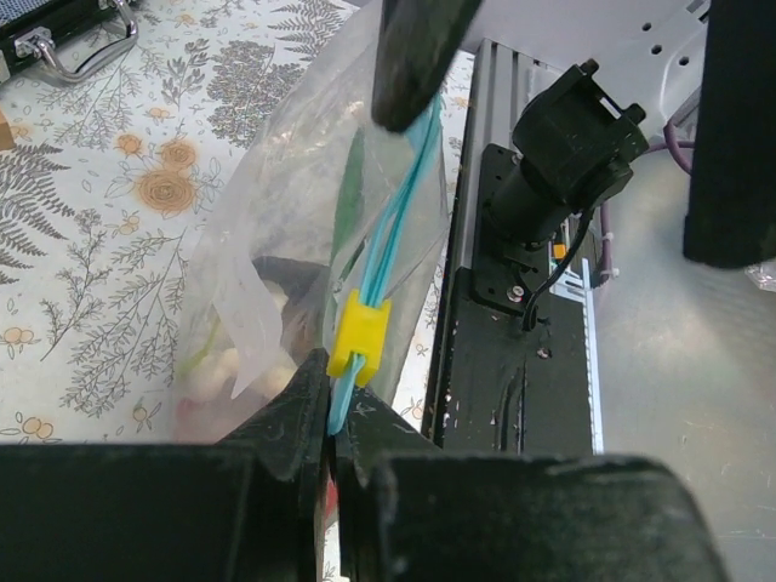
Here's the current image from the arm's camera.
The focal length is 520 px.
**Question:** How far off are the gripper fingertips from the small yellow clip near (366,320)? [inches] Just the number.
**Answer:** 2.2

